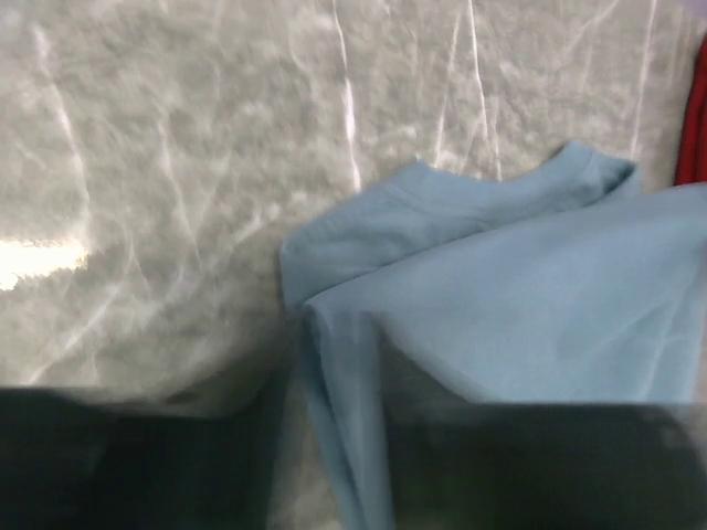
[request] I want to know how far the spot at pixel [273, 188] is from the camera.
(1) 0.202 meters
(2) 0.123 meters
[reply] (1) 0.202 meters
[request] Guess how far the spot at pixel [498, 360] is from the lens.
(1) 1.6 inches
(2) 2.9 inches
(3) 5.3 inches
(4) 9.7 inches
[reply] (4) 9.7 inches
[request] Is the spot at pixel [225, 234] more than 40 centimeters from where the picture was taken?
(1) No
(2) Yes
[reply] (1) No
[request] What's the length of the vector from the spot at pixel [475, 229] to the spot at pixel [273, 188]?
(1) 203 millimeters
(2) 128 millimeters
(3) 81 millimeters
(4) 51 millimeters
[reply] (2) 128 millimeters
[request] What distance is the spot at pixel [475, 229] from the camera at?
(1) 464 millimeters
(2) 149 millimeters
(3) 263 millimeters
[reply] (3) 263 millimeters
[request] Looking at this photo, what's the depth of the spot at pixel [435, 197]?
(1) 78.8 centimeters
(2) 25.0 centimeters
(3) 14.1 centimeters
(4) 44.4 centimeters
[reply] (2) 25.0 centimeters
